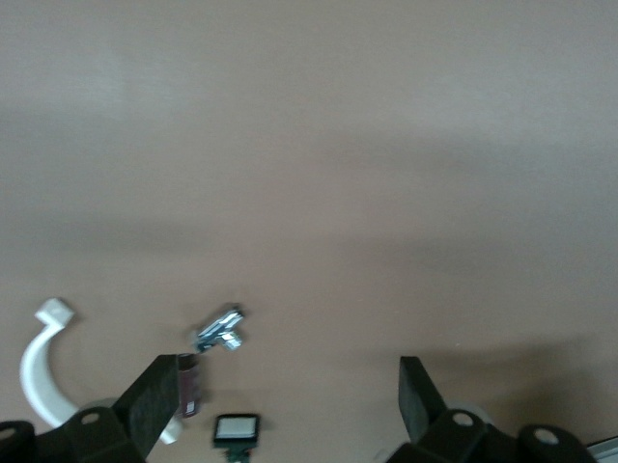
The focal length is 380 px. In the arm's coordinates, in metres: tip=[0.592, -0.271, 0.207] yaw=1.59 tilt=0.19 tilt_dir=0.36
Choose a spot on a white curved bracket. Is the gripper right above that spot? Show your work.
White curved bracket: pixel (42, 391)
Going straight down, the gripper lands at: (287, 241)
Gap right in the image ≈ -0.265 m
Gap up in the image ≈ -0.154 m
Image right, in the arm's axes = (cos(yaw), sin(yaw)) = (cos(1.59), sin(1.59)) = (-0.019, 1.000)
Image up, in the arm's axes = (-sin(yaw), cos(yaw)) = (-1.000, -0.019)
Move = gap right · image right + gap up · image up = -0.265 · (-0.019, 1.000) + (-0.154) · (-1.000, -0.019) = (0.159, -0.262) m
New position = tip + move = (0.592, -0.271) + (0.159, -0.262) = (0.751, -0.533) m
Distance to move = √(0.159² + (-0.262)²) = 0.306 m
Lined up (within 0.02 m)? 0.306 ≥ 0.02, so no
